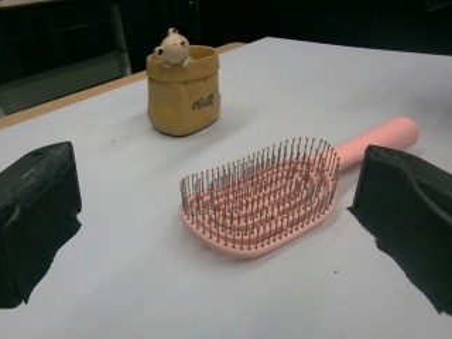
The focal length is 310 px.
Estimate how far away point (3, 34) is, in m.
1.455
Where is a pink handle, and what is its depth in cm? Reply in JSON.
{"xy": [396, 134], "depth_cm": 26.4}
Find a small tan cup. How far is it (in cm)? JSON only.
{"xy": [182, 106], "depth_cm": 31.4}
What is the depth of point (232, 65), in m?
0.536
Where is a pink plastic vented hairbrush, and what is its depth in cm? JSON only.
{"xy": [257, 201], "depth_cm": 21.7}
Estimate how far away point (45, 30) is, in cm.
158.0
